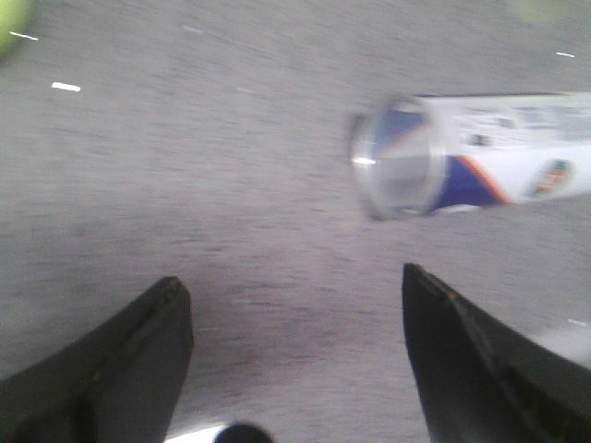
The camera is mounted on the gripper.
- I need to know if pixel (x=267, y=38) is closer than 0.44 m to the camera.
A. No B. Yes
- B.
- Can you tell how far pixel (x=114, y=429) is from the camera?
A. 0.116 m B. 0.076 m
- B.
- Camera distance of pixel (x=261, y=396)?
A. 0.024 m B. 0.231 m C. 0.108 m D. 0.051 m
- B.
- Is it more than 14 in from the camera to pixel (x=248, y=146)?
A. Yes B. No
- B.
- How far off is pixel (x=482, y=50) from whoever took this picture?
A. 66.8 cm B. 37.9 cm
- B.
